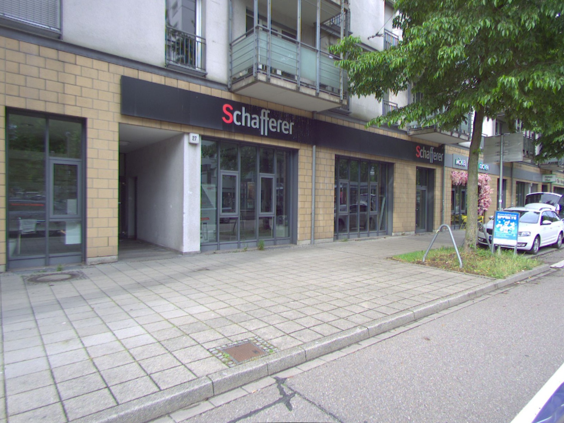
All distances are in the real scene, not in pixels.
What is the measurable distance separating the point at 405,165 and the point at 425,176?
365 cm

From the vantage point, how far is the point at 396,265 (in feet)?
25.8

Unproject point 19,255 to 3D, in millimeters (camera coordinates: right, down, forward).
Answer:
(-5203, 839, 7154)

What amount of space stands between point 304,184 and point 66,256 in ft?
21.8

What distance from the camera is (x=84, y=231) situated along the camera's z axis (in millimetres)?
7704

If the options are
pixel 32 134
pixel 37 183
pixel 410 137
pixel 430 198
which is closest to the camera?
pixel 37 183

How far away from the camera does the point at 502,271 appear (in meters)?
7.31

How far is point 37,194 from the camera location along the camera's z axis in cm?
724

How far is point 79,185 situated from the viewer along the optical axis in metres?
7.67

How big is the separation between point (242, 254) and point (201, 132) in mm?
3188

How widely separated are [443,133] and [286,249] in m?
9.11

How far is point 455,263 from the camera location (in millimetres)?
8143

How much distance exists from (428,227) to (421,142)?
412 cm

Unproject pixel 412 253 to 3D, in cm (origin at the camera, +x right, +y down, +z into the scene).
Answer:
(358, 111, 945)

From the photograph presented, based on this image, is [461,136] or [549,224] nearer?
[549,224]

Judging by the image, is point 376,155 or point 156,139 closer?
point 156,139

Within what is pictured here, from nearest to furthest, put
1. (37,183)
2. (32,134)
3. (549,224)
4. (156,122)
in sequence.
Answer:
1. (37,183)
2. (156,122)
3. (32,134)
4. (549,224)

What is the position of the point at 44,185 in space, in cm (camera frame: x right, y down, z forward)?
(-485, -50, 734)

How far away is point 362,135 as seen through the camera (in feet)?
41.7

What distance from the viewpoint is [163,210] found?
391 inches

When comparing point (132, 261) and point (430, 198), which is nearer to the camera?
point (132, 261)

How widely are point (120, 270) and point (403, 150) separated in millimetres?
11699

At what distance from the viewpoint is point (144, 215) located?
11256mm
